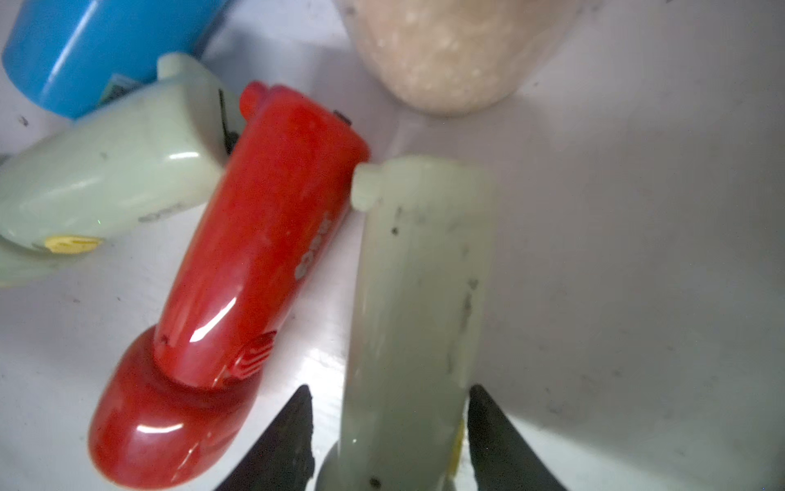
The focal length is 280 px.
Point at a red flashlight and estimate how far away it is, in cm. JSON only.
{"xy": [178, 396], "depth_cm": 8.3}
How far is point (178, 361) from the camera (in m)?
0.081
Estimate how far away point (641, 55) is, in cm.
7.7
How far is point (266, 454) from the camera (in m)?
0.066
